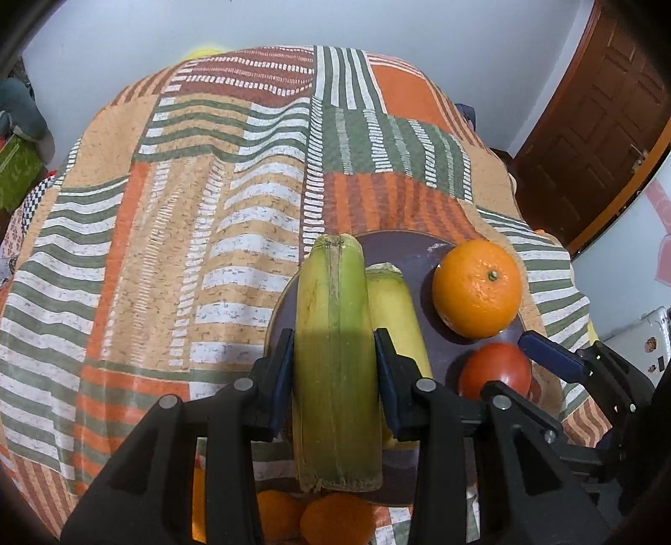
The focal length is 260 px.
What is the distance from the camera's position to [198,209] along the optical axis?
0.189 metres

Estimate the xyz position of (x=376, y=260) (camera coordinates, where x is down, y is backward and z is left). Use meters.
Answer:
(-0.007, -0.180, -0.028)

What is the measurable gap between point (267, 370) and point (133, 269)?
0.475ft

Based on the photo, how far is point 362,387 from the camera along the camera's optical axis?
0.287ft

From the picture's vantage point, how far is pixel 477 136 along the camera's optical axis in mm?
365

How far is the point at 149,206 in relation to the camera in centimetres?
17.7

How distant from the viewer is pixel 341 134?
0.260 metres

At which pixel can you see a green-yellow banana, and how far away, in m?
[336,336], 0.094 m

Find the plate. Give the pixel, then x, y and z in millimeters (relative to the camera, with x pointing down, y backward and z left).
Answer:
(411, 252), at (-14, -188, -56)

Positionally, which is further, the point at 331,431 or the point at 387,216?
the point at 387,216

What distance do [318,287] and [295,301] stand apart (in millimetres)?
55

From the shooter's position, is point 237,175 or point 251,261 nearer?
point 251,261

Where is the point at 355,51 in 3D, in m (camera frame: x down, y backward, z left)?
(-0.436, -0.376, -0.037)

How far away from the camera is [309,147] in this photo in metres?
0.235

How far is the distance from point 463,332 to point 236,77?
1.242ft

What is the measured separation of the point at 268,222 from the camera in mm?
180

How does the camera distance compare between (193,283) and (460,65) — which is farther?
(460,65)

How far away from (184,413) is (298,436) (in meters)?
0.044

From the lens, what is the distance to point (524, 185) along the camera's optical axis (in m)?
1.572
